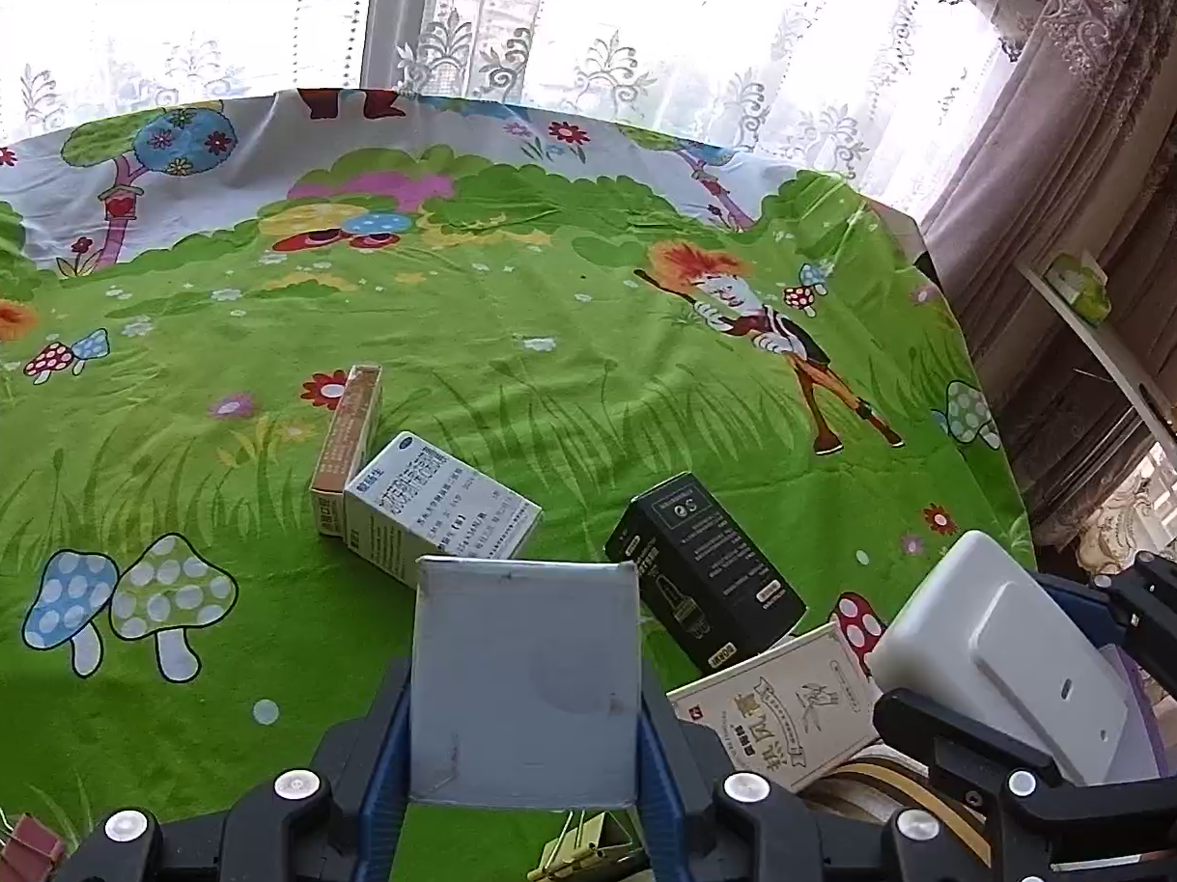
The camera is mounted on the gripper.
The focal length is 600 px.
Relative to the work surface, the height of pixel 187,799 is 0.0 cm.
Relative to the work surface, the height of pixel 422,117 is 4.7 cm.
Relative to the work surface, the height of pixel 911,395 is 1.8 cm.
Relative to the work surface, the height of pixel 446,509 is 3.9 cm.
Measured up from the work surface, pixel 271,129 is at 4.4 cm.
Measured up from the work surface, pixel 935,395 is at 2.1 cm.
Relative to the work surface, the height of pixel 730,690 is 4.9 cm.
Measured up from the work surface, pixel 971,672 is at 12.7 cm.
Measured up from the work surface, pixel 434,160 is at 1.8 cm.
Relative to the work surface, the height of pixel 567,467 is 0.0 cm.
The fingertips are 9.4 cm off the work surface.
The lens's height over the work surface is 21.8 cm.
